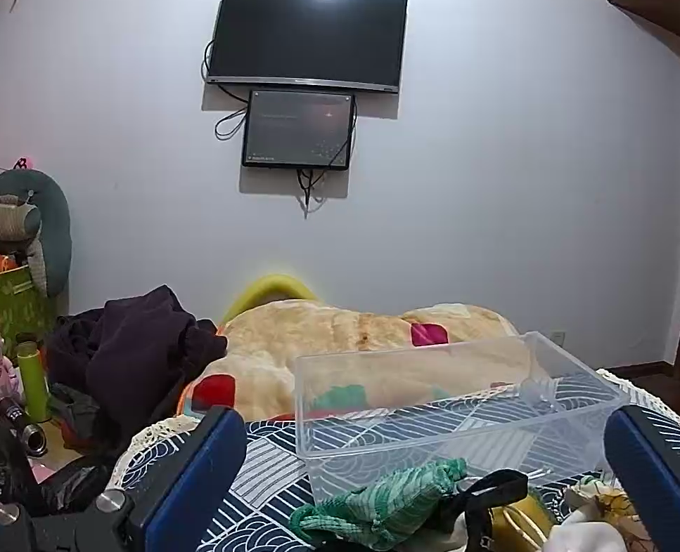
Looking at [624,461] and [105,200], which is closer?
[624,461]

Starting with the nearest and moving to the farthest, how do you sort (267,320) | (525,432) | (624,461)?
(624,461)
(525,432)
(267,320)

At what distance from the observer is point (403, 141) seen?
5.372 feet

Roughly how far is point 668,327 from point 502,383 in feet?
7.480

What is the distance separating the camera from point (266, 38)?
1448 mm

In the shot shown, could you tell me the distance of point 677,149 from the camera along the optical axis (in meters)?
1.762

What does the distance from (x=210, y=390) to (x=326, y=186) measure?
3.564 ft

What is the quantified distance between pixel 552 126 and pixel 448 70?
0.537 metres

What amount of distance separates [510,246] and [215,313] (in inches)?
49.81

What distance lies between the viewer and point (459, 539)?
0.198 metres

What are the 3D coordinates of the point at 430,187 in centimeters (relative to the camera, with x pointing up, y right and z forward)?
(35.8, 35.3, 168.0)

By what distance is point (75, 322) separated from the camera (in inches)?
33.23

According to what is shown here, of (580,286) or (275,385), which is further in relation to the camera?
(580,286)

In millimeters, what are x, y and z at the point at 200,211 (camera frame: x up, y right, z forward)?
(246, -548, 1606)

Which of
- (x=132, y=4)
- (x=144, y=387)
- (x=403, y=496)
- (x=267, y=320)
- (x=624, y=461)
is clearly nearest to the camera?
(x=624, y=461)

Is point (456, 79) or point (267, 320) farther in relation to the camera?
point (456, 79)

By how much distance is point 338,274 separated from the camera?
5.608ft

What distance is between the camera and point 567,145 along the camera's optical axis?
5.580ft

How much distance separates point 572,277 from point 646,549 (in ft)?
6.265

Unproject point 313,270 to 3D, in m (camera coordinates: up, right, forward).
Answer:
(0.024, -0.105, 1.698)

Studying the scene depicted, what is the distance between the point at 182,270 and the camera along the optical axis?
1.637 meters

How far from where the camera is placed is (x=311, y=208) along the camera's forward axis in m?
1.652

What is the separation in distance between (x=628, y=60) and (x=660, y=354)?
5.564ft
